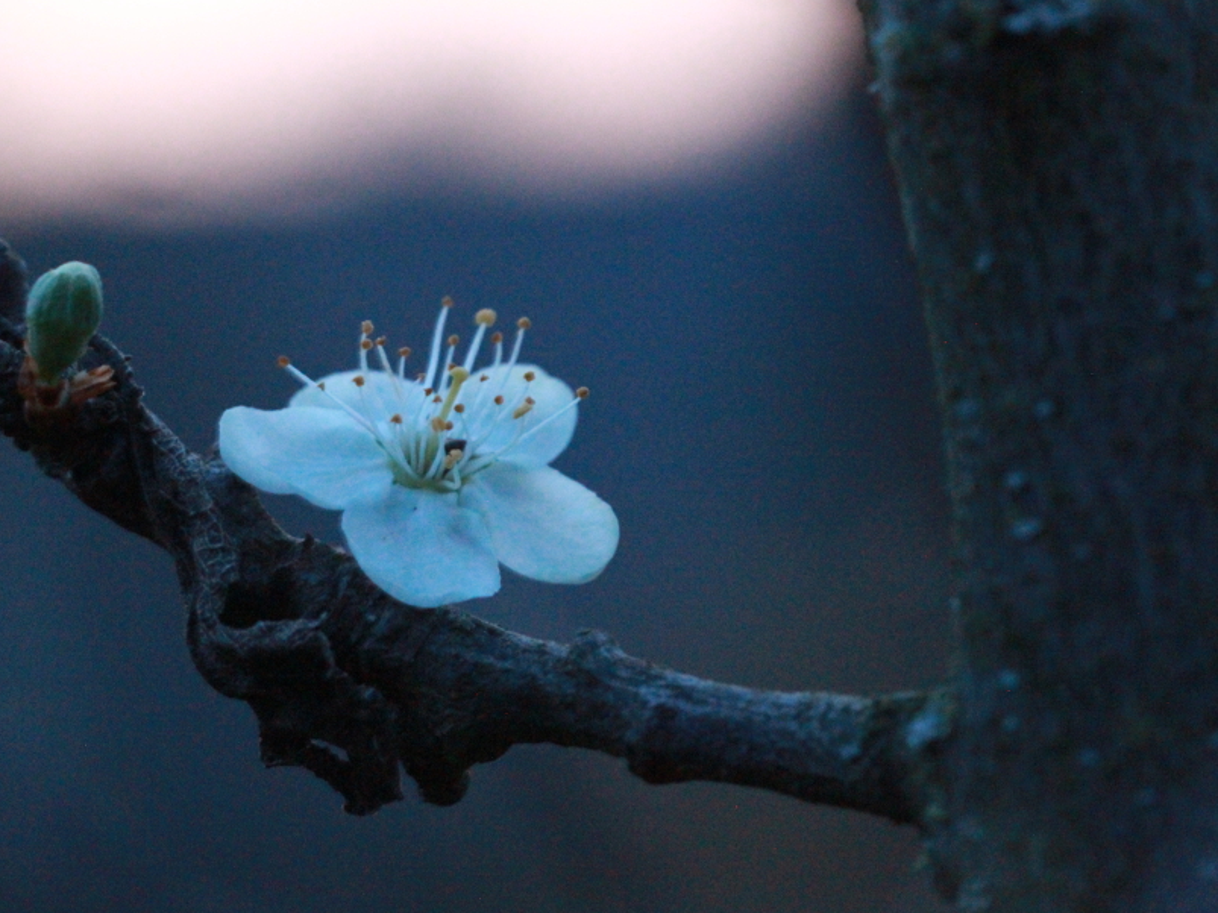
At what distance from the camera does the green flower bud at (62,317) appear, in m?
0.104 m.

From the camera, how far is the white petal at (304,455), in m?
0.113 m.

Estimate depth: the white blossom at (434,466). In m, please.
0.117 m.

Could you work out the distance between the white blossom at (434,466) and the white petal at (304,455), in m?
0.008 m.

